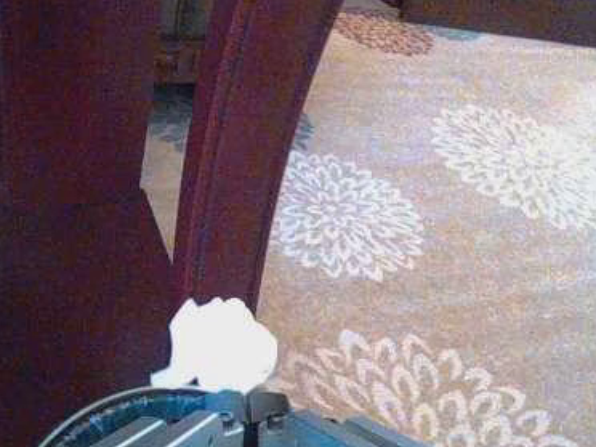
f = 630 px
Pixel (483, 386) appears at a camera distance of 0.863 m.
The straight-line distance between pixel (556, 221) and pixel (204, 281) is 0.939 m.
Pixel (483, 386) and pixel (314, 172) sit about 0.485 m from each other.
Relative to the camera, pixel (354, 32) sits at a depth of 1.742 m.
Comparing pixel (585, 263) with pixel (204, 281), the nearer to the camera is pixel (204, 281).
